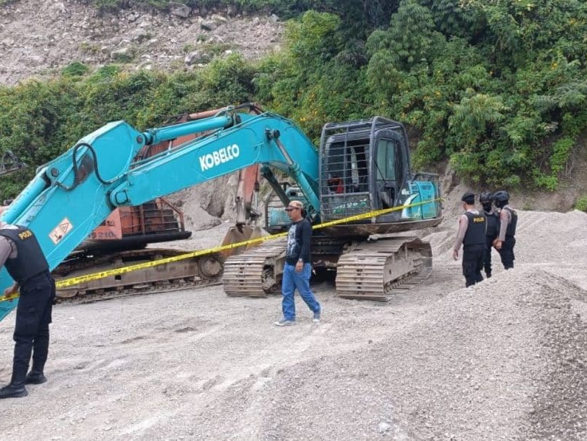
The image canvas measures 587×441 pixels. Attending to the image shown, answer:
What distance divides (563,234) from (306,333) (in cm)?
844

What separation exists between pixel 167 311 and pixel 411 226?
4.07 meters

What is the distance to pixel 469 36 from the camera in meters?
17.3

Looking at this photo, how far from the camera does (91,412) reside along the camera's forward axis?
4.06 meters

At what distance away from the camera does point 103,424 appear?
3.81 meters

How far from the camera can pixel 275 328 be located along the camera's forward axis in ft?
21.2

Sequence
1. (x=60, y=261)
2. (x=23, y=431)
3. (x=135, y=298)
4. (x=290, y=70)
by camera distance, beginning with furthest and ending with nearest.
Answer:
(x=290, y=70)
(x=135, y=298)
(x=60, y=261)
(x=23, y=431)

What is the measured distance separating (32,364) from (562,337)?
4648mm

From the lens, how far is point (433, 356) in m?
4.53

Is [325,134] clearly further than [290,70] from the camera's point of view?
No

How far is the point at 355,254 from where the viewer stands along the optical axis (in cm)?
828

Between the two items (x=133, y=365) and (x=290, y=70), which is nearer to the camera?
(x=133, y=365)

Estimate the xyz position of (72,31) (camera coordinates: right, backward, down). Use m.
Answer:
(-14.44, -35.95, -12.34)

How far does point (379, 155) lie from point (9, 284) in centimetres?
565

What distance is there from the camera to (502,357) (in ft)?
14.2

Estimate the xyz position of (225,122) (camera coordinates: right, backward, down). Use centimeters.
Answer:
(-93, -760, -134)

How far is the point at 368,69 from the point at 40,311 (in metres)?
13.7

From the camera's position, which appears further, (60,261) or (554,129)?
(554,129)

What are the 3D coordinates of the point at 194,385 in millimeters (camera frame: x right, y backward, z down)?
(-809, -4522, 1346)

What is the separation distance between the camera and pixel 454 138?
1613 centimetres

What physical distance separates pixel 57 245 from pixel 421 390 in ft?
11.2

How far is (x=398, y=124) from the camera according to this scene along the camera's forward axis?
368 inches

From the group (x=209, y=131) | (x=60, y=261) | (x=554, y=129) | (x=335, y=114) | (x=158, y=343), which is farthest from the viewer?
(x=335, y=114)
